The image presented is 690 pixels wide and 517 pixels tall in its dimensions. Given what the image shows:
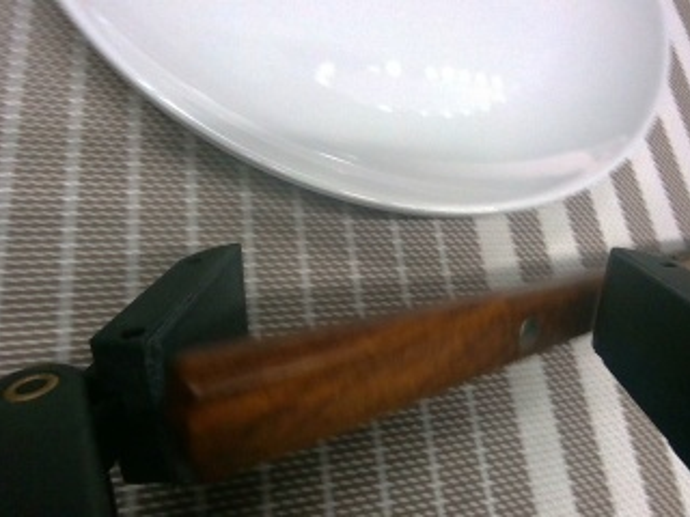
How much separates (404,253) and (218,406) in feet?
0.234

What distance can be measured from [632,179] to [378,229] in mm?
97

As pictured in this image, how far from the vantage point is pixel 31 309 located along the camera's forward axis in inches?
3.97

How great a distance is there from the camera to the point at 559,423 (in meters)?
0.119

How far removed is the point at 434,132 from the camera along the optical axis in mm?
135

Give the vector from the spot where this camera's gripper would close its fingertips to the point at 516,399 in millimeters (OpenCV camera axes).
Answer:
(27, 29, 6)

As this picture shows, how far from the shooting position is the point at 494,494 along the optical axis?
0.109 m

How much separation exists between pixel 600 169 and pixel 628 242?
3.3 cm

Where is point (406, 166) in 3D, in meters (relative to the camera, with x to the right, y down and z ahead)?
(0.016, -0.023, 0.119)

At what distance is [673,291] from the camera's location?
7.5cm

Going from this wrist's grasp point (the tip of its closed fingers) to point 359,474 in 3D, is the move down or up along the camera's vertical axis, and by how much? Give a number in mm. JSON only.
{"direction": "down", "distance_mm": 41}

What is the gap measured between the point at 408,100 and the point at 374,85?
0.037 feet

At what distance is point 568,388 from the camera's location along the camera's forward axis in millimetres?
123

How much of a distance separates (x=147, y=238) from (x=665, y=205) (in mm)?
163

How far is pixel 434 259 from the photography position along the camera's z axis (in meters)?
0.127

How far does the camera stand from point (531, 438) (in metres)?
0.116

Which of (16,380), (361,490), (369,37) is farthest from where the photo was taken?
(369,37)

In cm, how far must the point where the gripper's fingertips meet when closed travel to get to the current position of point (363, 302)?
1.5

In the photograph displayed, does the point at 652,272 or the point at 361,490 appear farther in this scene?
the point at 361,490

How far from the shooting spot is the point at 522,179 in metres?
0.123

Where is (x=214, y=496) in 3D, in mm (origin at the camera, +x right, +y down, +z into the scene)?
(-26, 49, 97)

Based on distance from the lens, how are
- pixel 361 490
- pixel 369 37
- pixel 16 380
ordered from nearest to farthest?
pixel 16 380, pixel 361 490, pixel 369 37

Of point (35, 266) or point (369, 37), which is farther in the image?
point (369, 37)

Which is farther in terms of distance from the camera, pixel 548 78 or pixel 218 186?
pixel 548 78

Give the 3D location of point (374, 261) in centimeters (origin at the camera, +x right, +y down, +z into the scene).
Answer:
(0.8, 0.1, 12.2)

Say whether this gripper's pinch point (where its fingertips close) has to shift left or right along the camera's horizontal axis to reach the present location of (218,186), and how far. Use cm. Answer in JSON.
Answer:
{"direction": "left", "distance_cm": 4.9}

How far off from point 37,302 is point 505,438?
11.1 centimetres
